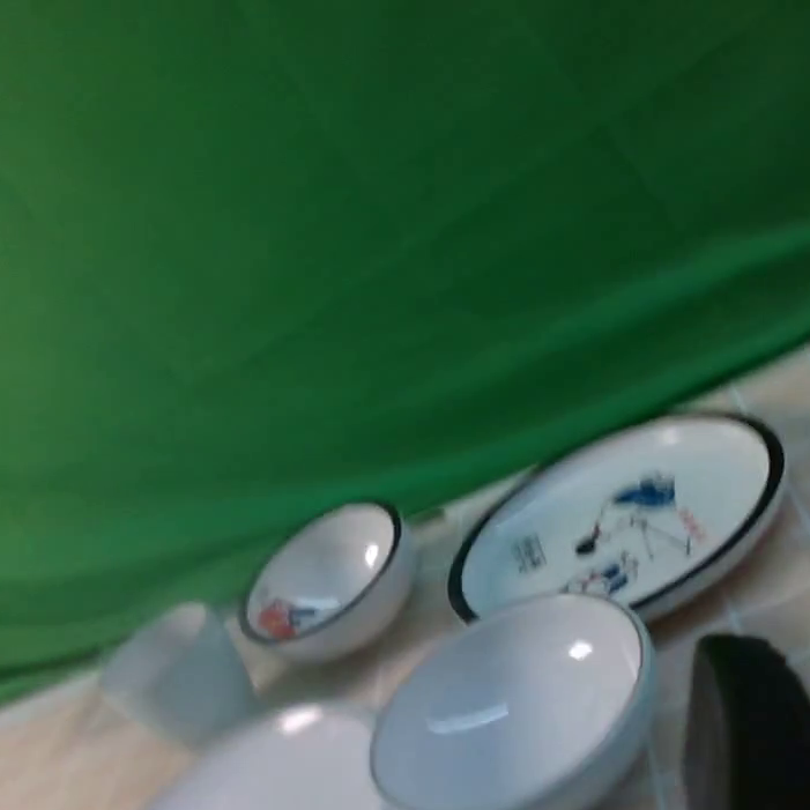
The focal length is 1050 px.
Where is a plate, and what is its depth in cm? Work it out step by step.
Location: (629, 524)
Edges: (453, 606), (784, 459)
Apparent span = √((784 − 453)² + (606 − 459)²) = 362 px
Real span ≈ 18.5 cm
Depth = focal length × real span ÷ apparent span = 1050 × 18.5 ÷ 362 = 53.7 cm
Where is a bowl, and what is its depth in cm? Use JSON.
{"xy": [515, 720], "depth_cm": 46.2}
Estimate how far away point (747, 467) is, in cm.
54.3
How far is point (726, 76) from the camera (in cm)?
60.1
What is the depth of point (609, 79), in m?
0.607
